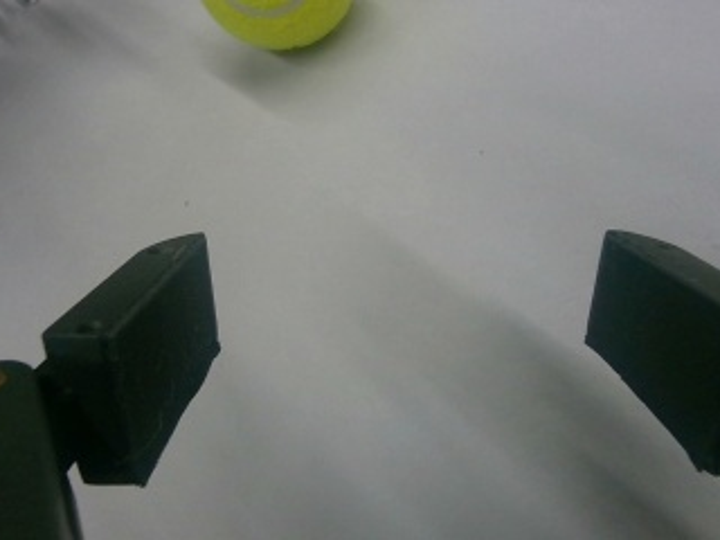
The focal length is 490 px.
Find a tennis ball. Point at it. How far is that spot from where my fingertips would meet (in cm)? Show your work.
Where the fingertips would meet: at (406, 298), depth ≈ 11.2 cm
Tennis ball: at (277, 25), depth ≈ 17.8 cm
Forward = object depth − fingertip depth = 17.8 − 11.2 = 6.6 cm
Right of the fingertips ≈ -4.2 cm
Down from the fingertips ≈ -9.6 cm
Straight-line distance = √(forward² + right² + down²) = √(6.6² + (-4.2)² + (-9.6)²) = 12.4 cm
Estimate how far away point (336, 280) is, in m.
0.156
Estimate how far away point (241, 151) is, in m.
0.194
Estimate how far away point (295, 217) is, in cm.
17.2
